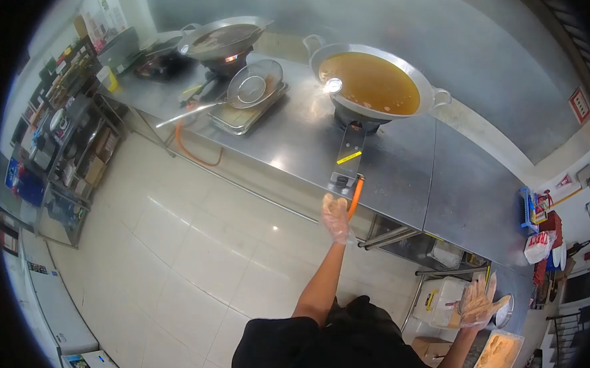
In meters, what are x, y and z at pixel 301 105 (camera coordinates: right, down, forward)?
(0.029, -0.389, 0.959)

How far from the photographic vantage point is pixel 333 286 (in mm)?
484

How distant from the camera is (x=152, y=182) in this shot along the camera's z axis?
2018 millimetres

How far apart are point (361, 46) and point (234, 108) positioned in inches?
27.22

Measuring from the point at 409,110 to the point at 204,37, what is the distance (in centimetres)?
114.7

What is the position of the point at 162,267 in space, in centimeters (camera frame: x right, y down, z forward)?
(-117.3, 71.5, 139.5)

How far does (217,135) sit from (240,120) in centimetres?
15.2

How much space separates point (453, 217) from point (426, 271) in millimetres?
885

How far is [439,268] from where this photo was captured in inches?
47.87

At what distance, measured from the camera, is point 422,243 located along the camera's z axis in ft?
4.34

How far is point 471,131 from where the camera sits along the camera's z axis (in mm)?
1005

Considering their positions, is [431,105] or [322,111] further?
[322,111]

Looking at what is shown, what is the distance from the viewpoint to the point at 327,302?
43.2cm

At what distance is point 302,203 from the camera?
1.42 meters

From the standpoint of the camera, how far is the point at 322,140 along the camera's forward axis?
2.925ft

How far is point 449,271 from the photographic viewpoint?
1171 millimetres

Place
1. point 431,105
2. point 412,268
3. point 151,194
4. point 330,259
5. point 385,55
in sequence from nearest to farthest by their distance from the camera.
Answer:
point 330,259 < point 431,105 < point 385,55 < point 412,268 < point 151,194

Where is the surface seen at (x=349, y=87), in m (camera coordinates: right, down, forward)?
(0.199, -0.366, 0.688)

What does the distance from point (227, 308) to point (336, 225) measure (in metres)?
1.28

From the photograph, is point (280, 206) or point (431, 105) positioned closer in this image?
point (431, 105)

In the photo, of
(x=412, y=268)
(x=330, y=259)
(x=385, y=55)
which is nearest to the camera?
(x=330, y=259)

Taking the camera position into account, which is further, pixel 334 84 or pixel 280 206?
pixel 280 206

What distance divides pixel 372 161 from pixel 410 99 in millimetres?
314
